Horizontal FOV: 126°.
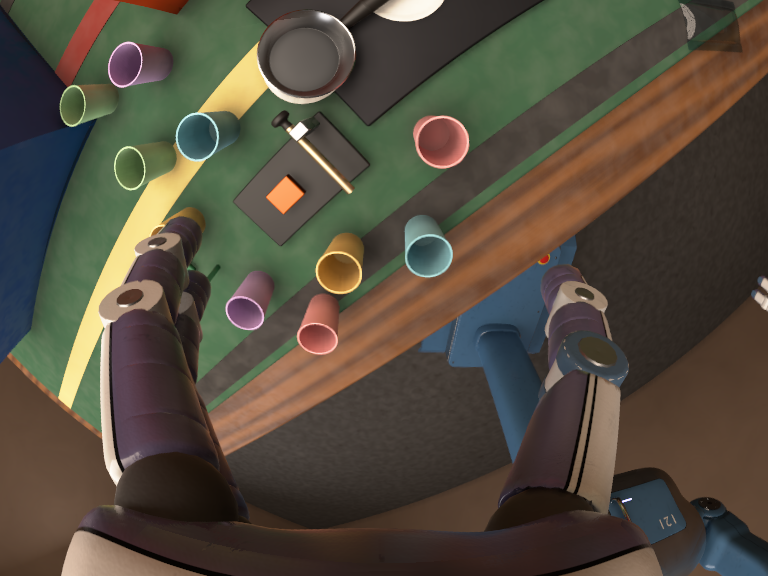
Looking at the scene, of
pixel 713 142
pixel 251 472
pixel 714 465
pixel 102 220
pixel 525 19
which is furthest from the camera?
pixel 251 472

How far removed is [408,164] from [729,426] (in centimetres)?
237.8

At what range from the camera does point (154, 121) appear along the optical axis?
1.294ft

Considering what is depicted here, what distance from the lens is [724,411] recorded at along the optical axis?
1.31 meters

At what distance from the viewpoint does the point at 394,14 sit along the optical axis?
33.3cm

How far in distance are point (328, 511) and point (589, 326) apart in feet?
10.90

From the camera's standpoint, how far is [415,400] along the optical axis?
71.95 inches

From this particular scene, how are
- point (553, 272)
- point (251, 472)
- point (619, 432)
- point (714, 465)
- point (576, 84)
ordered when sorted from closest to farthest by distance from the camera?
point (553, 272), point (576, 84), point (714, 465), point (619, 432), point (251, 472)

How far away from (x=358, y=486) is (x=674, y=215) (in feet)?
8.87

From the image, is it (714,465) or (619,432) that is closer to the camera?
(714,465)

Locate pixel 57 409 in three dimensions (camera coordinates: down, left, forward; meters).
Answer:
(0.925, 2.487, 1.725)

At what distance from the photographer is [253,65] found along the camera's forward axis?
14.45 inches

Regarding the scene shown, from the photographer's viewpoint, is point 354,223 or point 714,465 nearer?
point 354,223

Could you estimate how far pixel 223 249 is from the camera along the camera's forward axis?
1.668 feet

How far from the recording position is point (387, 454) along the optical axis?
212.4 centimetres

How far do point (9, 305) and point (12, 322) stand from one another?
0.09 m

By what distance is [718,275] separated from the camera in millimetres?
1429

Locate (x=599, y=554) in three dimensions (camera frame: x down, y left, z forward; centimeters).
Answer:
(3.1, -2.5, 2.7)

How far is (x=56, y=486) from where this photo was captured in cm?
138.8

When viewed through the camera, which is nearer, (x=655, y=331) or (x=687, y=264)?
(x=687, y=264)

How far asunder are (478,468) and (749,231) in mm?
2471

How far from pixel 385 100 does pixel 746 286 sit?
271.7 cm

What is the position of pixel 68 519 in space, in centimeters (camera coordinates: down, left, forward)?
(159.4, 217.3, 131.5)
